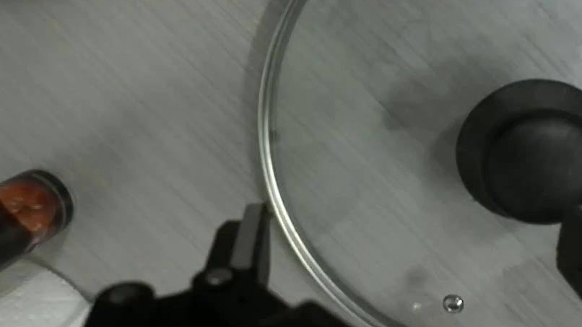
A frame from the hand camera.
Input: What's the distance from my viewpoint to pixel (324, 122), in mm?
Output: roughly 269 millimeters
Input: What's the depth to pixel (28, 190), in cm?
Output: roughly 27.8 centimeters
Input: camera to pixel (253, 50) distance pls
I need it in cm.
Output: roughly 26.8 centimeters
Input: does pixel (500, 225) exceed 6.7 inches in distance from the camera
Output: yep
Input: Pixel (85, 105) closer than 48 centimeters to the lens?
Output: yep
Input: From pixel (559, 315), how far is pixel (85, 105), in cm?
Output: roughly 27.8 centimeters
